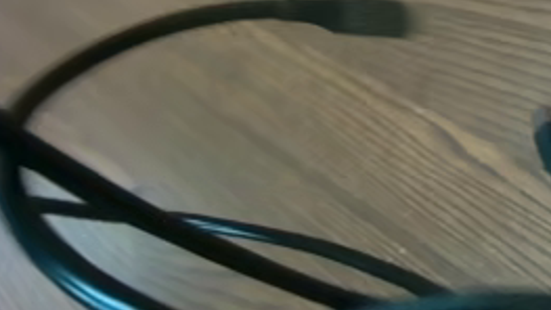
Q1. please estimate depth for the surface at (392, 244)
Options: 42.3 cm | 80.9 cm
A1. 42.3 cm

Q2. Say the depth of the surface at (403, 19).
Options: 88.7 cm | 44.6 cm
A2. 44.6 cm

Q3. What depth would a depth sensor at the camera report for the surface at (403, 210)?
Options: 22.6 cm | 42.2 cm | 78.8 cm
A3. 42.2 cm

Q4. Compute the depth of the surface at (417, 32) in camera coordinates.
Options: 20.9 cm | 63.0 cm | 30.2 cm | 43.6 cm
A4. 43.6 cm

